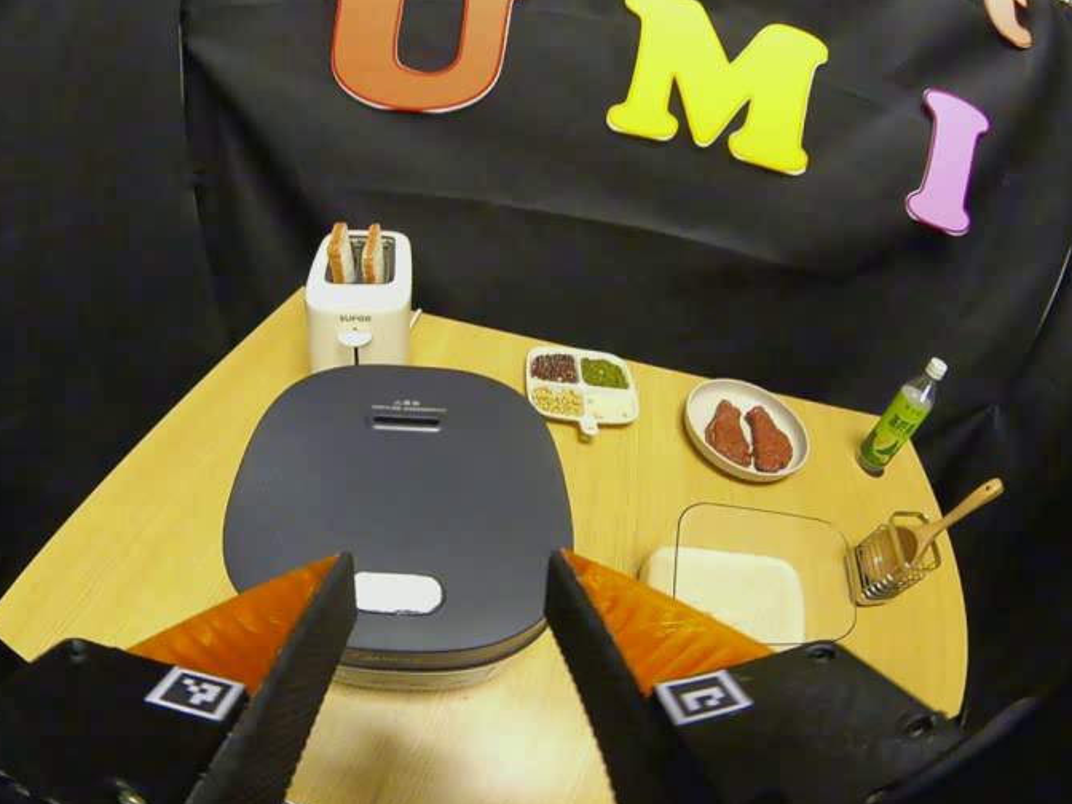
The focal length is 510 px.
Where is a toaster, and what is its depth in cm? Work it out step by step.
Position in the image: (358, 308)
Opposite edges: (305, 304), (410, 298)
Size in pixels = √((410 − 305)² + (304 − 298)²) = 105 px
Physical size ≈ 11.7 cm
Distance from the camera = focal length × physical size ÷ size in pixels = 510 × 11.7 ÷ 105 = 56.8 cm
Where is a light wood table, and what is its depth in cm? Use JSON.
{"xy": [163, 532], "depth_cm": 43.0}
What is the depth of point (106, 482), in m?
0.463
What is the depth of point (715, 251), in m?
0.749
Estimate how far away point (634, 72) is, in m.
0.641
